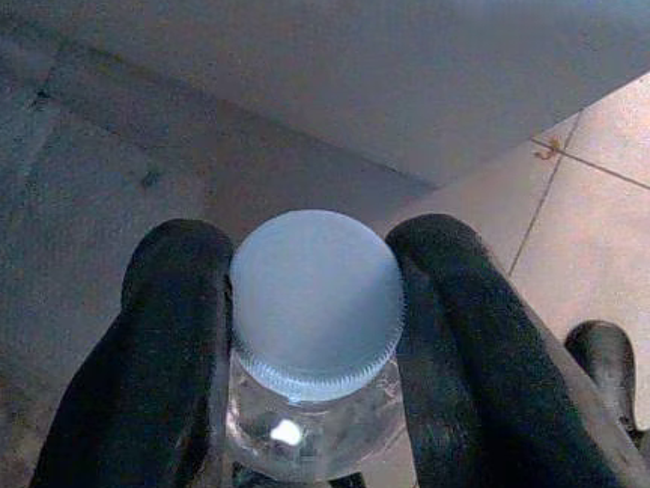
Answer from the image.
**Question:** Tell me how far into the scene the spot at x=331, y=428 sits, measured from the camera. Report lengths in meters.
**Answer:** 0.107 m.

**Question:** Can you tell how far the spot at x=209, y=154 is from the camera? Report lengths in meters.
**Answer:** 0.691 m.

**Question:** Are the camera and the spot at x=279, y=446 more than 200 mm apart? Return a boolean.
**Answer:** False

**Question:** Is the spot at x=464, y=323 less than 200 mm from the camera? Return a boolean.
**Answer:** True

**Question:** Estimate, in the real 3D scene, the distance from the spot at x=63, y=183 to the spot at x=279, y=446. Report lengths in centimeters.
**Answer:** 66.8 cm.

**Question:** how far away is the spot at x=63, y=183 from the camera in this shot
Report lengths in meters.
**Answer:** 0.697 m.

